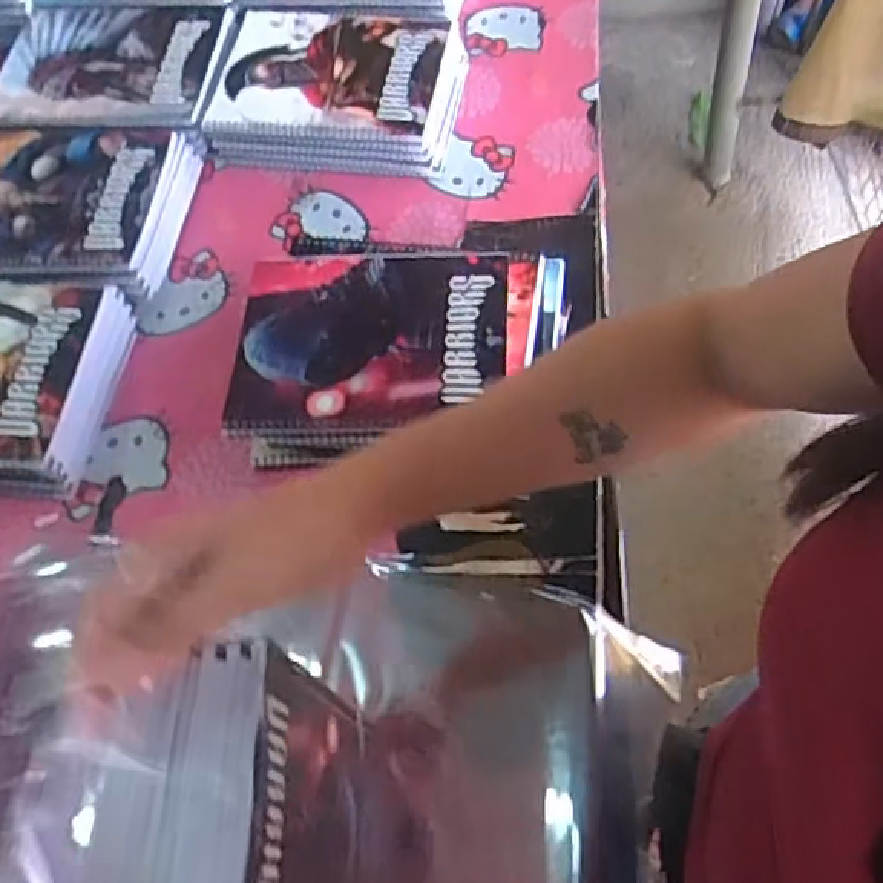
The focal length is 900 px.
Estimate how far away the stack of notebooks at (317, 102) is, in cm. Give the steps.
Endpoints: (215, 87), (460, 103)
Actual size ≈ 22.6 cm
Apparent size = √((460 - 215)² + (103 - 87)²) = 246 px
Distance = focal length × actual size / apparent size = 900 × 22.6 / 246 = 82.7 cm
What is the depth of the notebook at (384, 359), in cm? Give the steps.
Endpoints: (236, 346), (505, 346)
Actual size ≈ 19.5 cm
Apparent size = 505 - 236 = 269 px
Distance = focal length × actual size / apparent size = 900 × 19.5 / 269 = 65.2 cm
